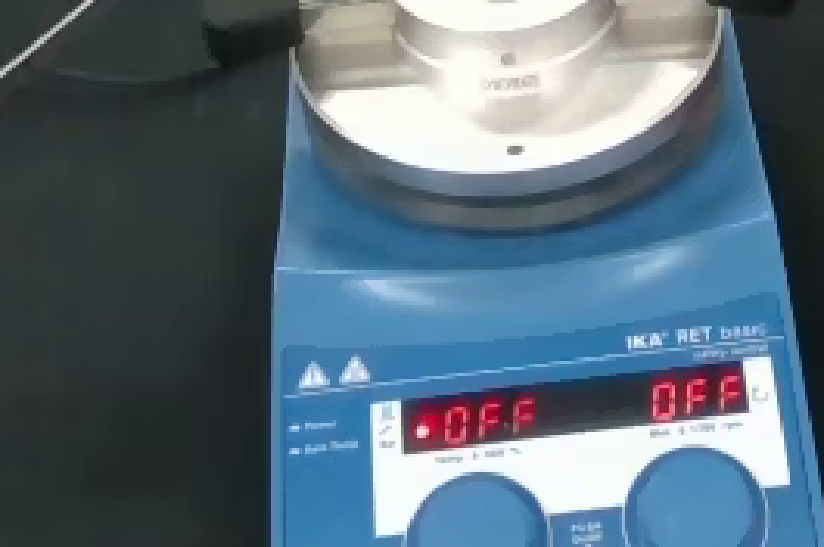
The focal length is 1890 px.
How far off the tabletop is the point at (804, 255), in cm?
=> 0.0
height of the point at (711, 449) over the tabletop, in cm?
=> 4.4
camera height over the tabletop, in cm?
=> 49.9
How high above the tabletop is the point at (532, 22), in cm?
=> 11.9
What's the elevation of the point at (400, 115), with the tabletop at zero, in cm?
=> 9.1
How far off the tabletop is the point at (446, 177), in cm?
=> 8.7
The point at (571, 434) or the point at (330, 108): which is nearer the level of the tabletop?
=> point at (571, 434)
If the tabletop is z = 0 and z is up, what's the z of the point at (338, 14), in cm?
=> 11.0
